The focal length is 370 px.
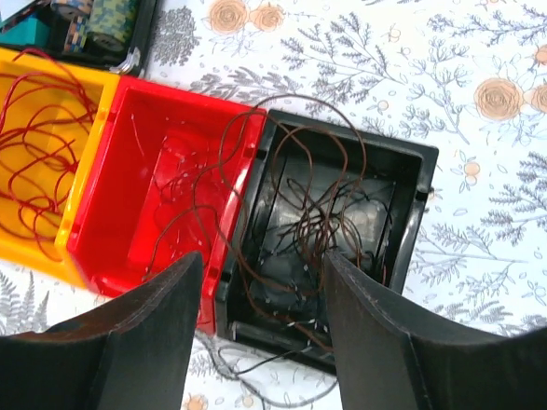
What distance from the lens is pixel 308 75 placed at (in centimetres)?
34.5

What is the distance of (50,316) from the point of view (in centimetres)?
34.9

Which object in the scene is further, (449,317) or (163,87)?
(449,317)

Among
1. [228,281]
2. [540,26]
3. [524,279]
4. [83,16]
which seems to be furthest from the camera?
[83,16]

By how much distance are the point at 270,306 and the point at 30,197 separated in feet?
0.839

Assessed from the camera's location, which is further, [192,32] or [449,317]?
[192,32]

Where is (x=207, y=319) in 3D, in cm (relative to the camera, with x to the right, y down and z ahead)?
(-5.1, 8.8, 27.8)

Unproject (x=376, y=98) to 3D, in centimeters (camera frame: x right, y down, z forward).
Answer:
(9.3, -9.7, 33.5)

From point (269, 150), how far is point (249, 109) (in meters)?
0.035

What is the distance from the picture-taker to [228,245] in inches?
10.01

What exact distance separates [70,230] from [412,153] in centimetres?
25.3

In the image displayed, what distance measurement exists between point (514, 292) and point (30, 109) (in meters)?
0.454

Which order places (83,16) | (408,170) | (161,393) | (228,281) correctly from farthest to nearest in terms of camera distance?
1. (83,16)
2. (408,170)
3. (228,281)
4. (161,393)

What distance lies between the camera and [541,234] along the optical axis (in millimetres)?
303

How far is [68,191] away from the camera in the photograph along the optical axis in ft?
1.138

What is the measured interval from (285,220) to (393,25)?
0.206 m

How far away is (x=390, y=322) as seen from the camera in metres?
0.078

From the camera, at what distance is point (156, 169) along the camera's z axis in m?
0.349

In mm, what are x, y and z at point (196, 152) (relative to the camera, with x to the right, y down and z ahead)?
(-73, -50, 347)

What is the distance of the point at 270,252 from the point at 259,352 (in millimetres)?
89

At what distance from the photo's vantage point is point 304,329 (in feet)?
0.935

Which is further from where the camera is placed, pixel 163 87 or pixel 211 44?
pixel 211 44

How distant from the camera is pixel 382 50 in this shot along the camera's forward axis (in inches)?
13.36
